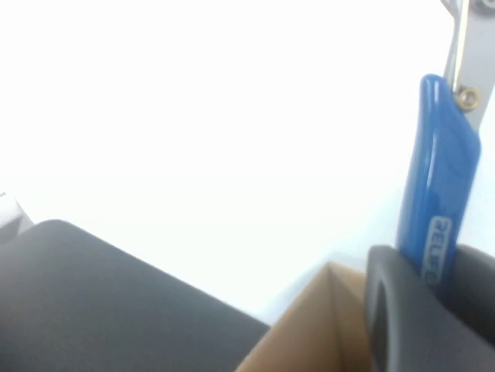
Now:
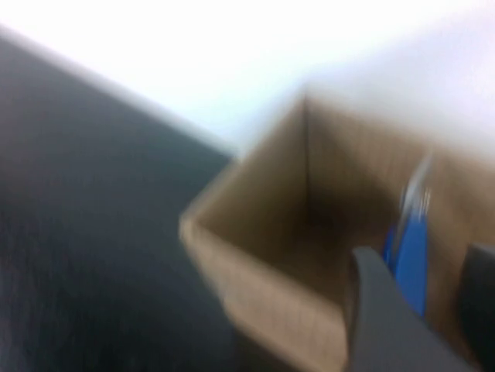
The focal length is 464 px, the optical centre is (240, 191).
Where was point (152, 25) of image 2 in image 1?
[200, 227]
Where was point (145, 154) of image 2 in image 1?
[190, 339]
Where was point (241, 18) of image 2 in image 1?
[272, 220]
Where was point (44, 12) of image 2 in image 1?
[110, 220]
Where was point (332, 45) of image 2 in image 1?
[348, 239]
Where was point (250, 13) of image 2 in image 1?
[279, 217]
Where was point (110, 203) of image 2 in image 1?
out of view
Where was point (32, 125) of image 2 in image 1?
[91, 316]
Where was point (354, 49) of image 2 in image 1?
[366, 242]
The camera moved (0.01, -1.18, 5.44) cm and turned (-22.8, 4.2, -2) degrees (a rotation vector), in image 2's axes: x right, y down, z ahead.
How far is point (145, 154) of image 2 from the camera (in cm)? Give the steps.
Same point in image 1: (190, 339)
Lens distortion: small
Corrected for the turn = (190, 339) rotated by (22.8, -4.2, 2) degrees = (156, 148)
Parallax in x = 156 − 145 = 11 px
Pixels from centre = 156 − 240 = -84 px
Depth = (focal length × move right − pixels from centre × move ahead) / parallax = (464 × 0.01 − (-84) × 5.44) / 11 = (4.64 − (-456.96)) / 11 = 461.6 / 11 = 42.0 cm
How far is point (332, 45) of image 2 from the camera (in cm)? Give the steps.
Same point in image 1: (348, 239)
Lens distortion: small
Corrected for the turn = (348, 239) rotated by (22.8, -4.2, 2) degrees = (317, 54)
Parallax in x = 317 − 332 = -15 px
Pixels from centre = 317 − 240 = 77 px
Depth = (focal length × move right − pixels from centre × move ahead) / parallax = (464 × 0.01 − 77 × 5.44) / (-15) = (4.64 − 418.88) / (-15) = -414.24 / (-15) = 27.6 cm
